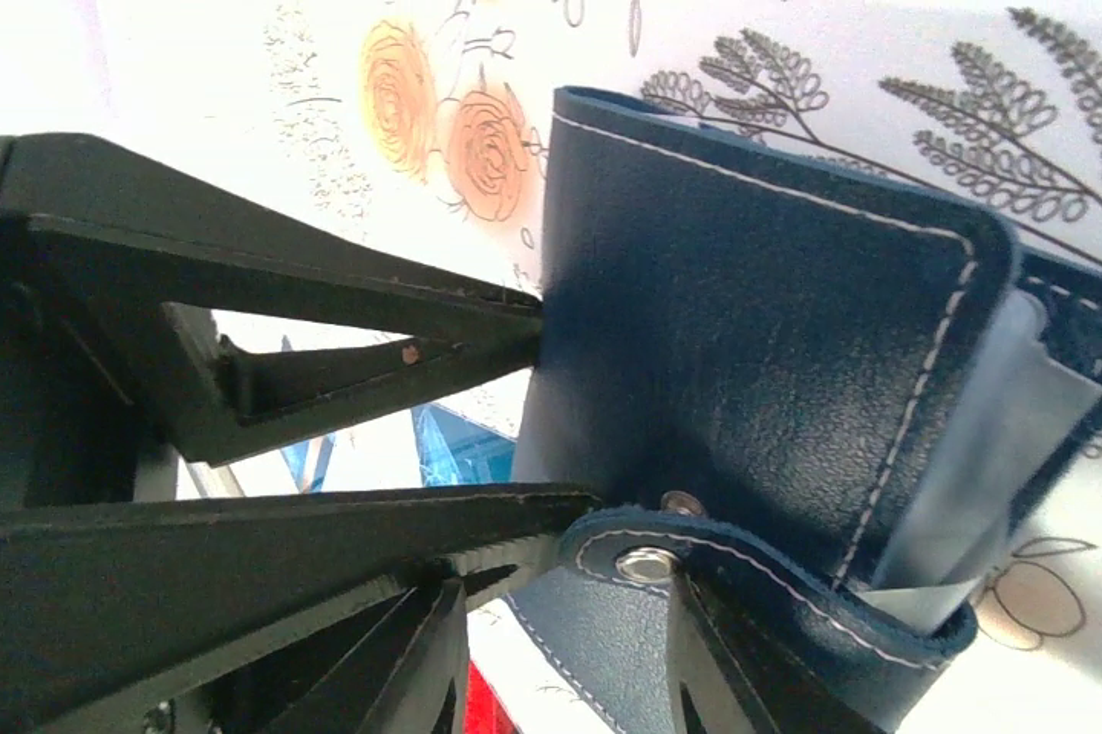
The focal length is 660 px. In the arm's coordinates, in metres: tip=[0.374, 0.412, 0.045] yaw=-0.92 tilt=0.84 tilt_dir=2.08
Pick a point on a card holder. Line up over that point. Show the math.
Card holder: pixel (778, 291)
Spot straight below the gripper: (601, 591)
Error right in the picture ~ 0.021 m
Error up in the picture ~ 0.047 m
Picture right, in the arm's axes = (cos(yaw), sin(yaw)) = (cos(-0.92), sin(-0.92)) = (0.606, -0.796)
Picture up, in the arm's axes = (-sin(yaw), cos(yaw)) = (0.796, 0.606)
Move = error right * picture right + error up * picture up = 0.021 * (0.606, -0.796) + 0.047 * (0.796, 0.606) = (0.050, 0.012) m
Target = tip + move = (0.374, 0.412) + (0.050, 0.012) = (0.424, 0.424) m
Distance to move = sqrt(0.050**2 + 0.012**2) = 0.051 m
Lined up before moving (within 0.02 m)? 0.051 >= 0.02, so no
